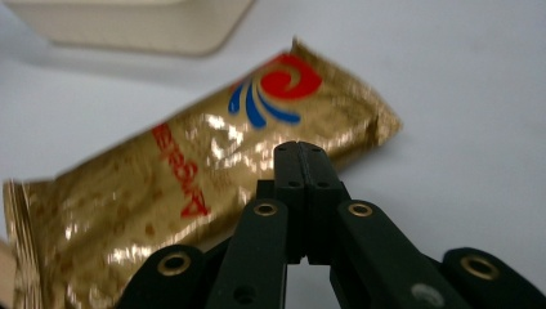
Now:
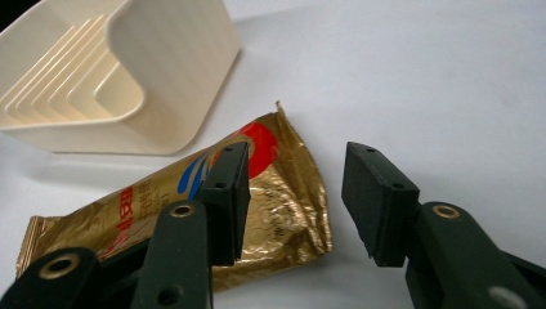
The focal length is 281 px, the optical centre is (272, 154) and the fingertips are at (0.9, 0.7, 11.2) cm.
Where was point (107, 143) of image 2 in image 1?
[136, 34]
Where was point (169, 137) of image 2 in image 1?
[204, 32]
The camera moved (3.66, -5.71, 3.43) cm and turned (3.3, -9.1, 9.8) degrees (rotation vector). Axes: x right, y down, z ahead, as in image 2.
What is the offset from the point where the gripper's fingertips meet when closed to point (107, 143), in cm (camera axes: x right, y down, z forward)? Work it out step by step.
Same point in image 1: (136, 34)
Lens distortion: small
Without the rotation = (136, 34) rotated by (-3.3, 9.1, -9.8) degrees = (174, 79)
Disparity in x = 174 - 107 = 67 px
Pixels from centre = 174 - 272 = -98 px
Depth = (focal length · move right - pixels from centre · move ahead) / disparity = (281 · 3.66 - (-98) · 3.43) / 67 = (1028.46 - (-336.14)) / 67 = 1364.6 / 67 = 20.4 cm
Right of the camera = (x - centre x) · depth / focal length = (107 - 272) · 20.4 / 281 = -12.0 cm
Down from the camera = (y - centre y) · depth / focal length = (143 - 154) · 20.4 / 281 = -0.8 cm
From the fingertips = (right, down, depth) - fingertips = (-12.0, -0.8, 20.4) - (0.9, 0.7, 11.2) = (-12.9, -1.5, 9.2) cm
Between the fingers? no
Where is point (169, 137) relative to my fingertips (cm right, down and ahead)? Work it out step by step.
Same point in image 1: (204, 32)
Lens distortion: small
Without the rotation = (204, 32) rotated by (-3.3, 9.1, -9.8) degrees = (233, 63)
Disparity in y = 63 - 137 = -74 px
Pixels from centre = 63 - 154 = -91 px
Depth = (focal length · move down - pixels from centre · move ahead) / disparity = (281 · (-5.71) - (-91) · 3.43) / (-74) = (-1604.51 - (-312.13)) / (-74) = -1292.38 / (-74) = 17.5 cm
Right of the camera = (x - centre x) · depth / focal length = (169 - 272) · 17.5 / 281 = -6.4 cm
Down from the camera = (y - centre y) · depth / focal length = (137 - 154) · 17.5 / 281 = -1.1 cm
From the fingertips = (right, down, depth) - fingertips = (-6.4, -1.1, 17.5) - (0.9, 0.7, 11.2) = (-7.3, -1.8, 6.3) cm
Between the fingers? no
